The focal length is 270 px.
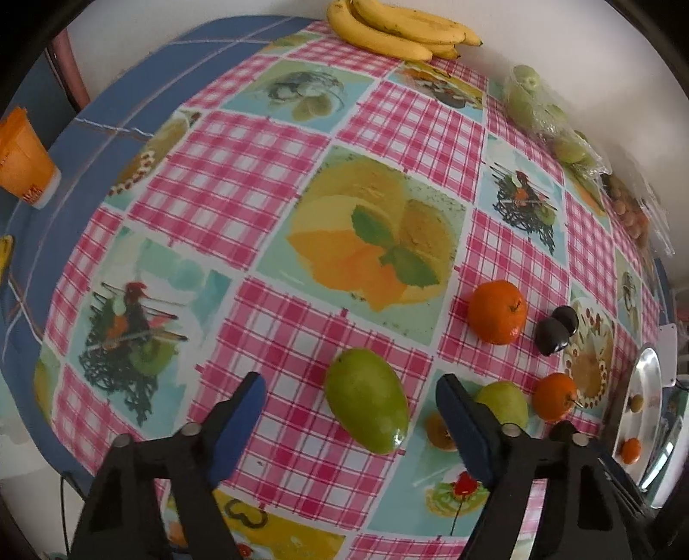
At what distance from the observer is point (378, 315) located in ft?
0.498

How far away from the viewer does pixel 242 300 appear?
0.141 meters

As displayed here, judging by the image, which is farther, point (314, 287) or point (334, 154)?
point (334, 154)

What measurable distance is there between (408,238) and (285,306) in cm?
8.9

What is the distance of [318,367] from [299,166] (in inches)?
5.31

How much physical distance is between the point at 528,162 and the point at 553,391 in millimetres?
236

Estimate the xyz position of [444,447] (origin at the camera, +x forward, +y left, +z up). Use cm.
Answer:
(12.4, -5.2, -7.9)

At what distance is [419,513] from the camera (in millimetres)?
126

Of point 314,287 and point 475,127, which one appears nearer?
point 314,287

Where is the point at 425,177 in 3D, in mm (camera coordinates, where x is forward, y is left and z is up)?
(180, -58, 96)

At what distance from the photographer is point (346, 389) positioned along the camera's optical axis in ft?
0.362

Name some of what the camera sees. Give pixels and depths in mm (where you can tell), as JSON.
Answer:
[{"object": "orange cup", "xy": [21, 159]}, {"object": "green mango", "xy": [366, 405], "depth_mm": 109}]

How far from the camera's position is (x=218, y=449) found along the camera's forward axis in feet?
0.208

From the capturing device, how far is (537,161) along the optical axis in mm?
216

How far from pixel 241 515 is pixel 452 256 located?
0.216 meters

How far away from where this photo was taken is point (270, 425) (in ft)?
0.423

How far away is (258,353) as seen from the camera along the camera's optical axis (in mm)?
137

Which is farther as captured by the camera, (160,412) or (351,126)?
(351,126)
